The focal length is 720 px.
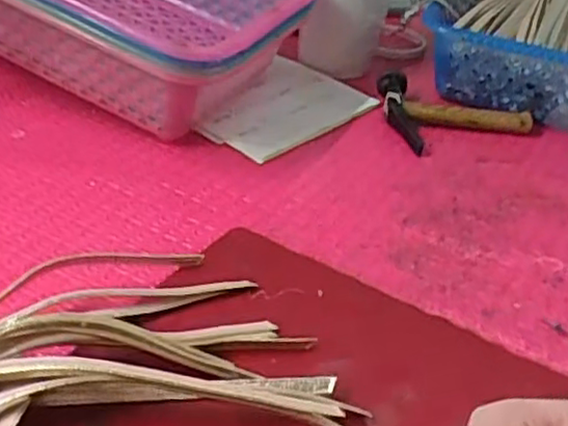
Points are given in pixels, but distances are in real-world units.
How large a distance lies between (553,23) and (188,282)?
51.1 cm

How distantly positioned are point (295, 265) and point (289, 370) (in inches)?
4.03

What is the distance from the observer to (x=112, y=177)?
2.058 feet

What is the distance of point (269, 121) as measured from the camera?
72.6 centimetres

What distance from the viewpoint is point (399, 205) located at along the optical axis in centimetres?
61.7

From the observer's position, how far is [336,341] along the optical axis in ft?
1.472

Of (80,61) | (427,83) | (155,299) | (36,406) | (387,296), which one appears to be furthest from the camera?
(427,83)

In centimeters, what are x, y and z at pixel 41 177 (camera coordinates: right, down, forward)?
(-20.7, -3.1, 62.3)

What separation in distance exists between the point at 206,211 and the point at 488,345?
0.826ft

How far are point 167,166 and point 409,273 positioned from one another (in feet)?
0.793

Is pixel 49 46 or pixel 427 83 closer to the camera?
pixel 49 46

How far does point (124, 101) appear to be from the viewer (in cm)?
65.6

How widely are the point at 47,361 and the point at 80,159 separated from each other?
30.3cm

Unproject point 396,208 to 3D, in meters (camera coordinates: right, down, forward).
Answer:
(0.097, -0.004, 0.611)

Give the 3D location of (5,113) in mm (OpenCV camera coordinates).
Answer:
(-268, -96, 706)

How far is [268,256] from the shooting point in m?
0.527

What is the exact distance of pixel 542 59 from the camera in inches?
27.47

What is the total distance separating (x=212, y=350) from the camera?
431mm

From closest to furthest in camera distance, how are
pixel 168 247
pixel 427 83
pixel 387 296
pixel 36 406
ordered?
pixel 36 406 → pixel 387 296 → pixel 168 247 → pixel 427 83

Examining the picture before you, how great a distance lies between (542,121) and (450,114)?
0.327 feet

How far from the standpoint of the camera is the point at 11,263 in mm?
532

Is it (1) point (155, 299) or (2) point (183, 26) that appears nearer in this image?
(1) point (155, 299)
